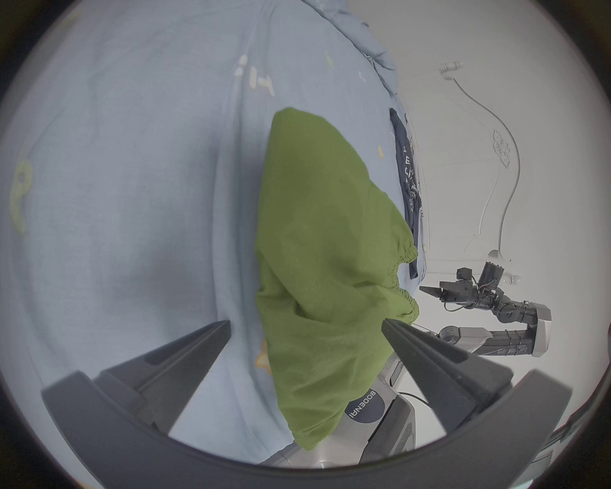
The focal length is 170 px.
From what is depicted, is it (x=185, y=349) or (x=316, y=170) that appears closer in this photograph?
(x=185, y=349)

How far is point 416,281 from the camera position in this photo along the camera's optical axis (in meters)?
0.655

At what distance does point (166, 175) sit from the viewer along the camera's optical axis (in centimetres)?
7.2

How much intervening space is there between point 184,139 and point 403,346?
0.173 m

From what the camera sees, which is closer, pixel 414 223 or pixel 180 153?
pixel 180 153

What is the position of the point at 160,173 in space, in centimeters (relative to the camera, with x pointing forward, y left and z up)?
(6.9, 8.1, 3.9)

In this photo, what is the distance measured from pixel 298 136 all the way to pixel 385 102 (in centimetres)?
70.7

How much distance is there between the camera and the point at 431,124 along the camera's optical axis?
0.712 m

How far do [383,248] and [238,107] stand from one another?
0.630 ft

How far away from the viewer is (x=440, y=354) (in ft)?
0.156

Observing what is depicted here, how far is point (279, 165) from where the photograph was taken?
3.50 inches

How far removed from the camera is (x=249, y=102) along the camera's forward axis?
10.7cm

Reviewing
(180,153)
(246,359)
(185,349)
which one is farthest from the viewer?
(246,359)

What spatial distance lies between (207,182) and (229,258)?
0.051m

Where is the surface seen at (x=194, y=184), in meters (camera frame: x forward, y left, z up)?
(0.085, 0.066, 0.036)

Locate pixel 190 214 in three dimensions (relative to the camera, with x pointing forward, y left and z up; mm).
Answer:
(84, 67, 17)

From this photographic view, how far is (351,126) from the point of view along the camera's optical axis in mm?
235

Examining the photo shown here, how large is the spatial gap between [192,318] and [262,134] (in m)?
0.144

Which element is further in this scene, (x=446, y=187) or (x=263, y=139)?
(x=446, y=187)

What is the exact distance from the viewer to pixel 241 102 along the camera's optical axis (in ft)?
0.334

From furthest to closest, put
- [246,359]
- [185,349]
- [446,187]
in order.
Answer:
[446,187] → [246,359] → [185,349]

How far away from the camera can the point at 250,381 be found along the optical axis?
0.104 meters

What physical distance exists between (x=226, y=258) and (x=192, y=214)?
3.5 cm
